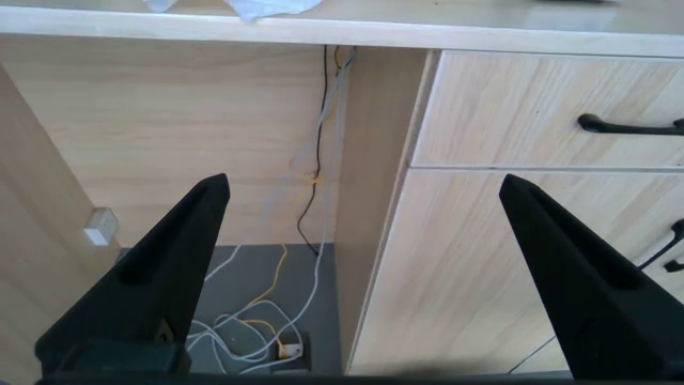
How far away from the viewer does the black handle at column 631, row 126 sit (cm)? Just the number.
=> 33.2
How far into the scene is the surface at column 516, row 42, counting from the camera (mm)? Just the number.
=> 272
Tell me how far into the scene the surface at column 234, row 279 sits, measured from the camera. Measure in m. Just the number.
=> 1.103
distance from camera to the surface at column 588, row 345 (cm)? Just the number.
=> 8.5
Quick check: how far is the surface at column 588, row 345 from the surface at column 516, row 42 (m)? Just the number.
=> 0.261
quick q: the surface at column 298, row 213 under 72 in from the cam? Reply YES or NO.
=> YES
